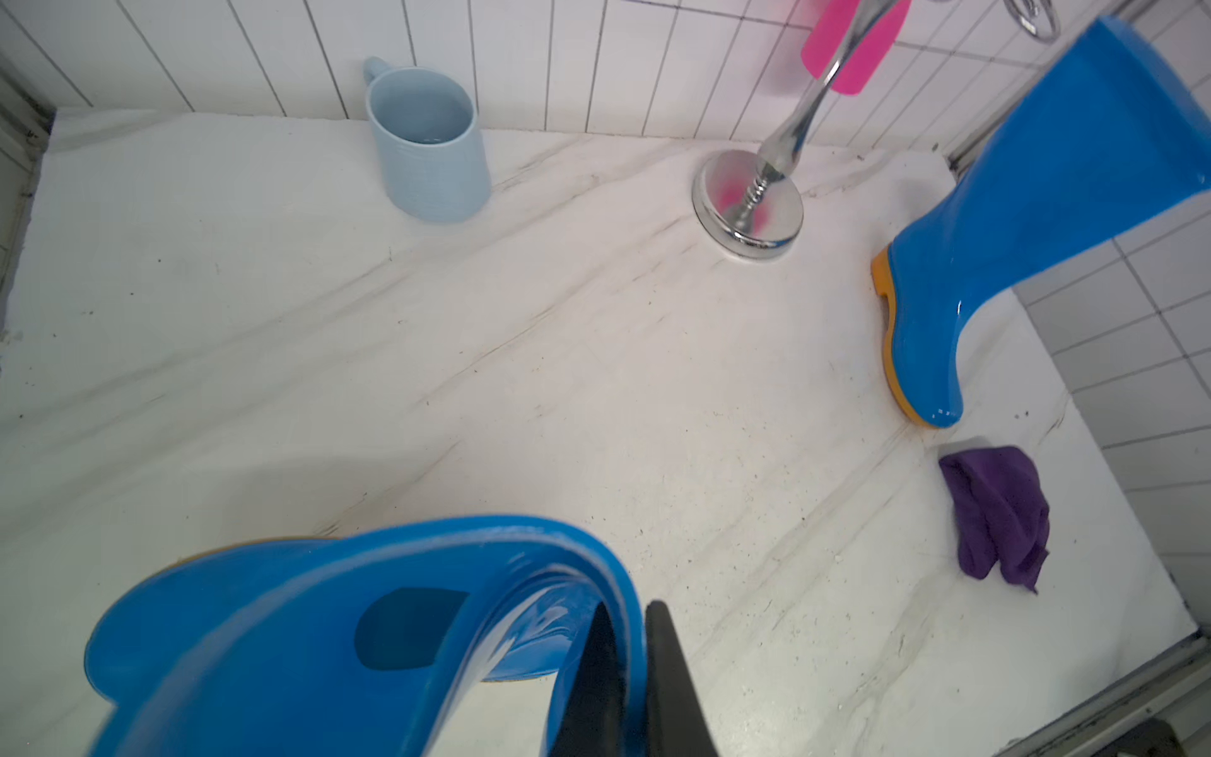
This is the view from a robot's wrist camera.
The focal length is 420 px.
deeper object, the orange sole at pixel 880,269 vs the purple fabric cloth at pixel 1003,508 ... The orange sole
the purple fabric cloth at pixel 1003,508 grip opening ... 91 mm
